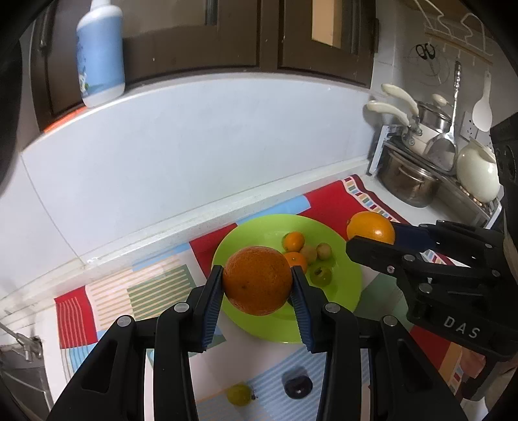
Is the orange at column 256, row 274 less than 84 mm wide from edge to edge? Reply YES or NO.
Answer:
YES.
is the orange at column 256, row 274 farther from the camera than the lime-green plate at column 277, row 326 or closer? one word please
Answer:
Closer.
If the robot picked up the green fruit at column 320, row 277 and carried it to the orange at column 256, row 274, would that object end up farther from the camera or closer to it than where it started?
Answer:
Closer.
